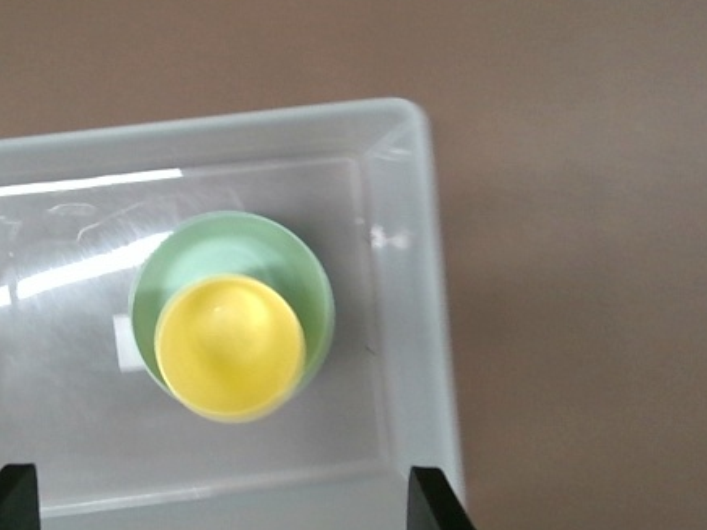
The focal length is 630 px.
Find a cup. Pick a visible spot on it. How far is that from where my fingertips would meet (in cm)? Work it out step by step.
Where the fingertips would meet: pixel (223, 505), depth: about 16.4 cm
Cup: pixel (231, 310), depth: about 33.3 cm
Forward = object depth - fingertip depth = 33.3 - 16.4 = 16.9 cm
Right of the fingertips: about -0.6 cm
Down from the fingertips: about -4.0 cm
Straight-line distance = sqrt(forward^2 + right^2 + down^2) = sqrt(16.9^2 + (-0.6)^2 + (-4.0)^2) = 17.4 cm
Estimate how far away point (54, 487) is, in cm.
41.7
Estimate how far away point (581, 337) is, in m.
0.434
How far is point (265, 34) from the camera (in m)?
0.416
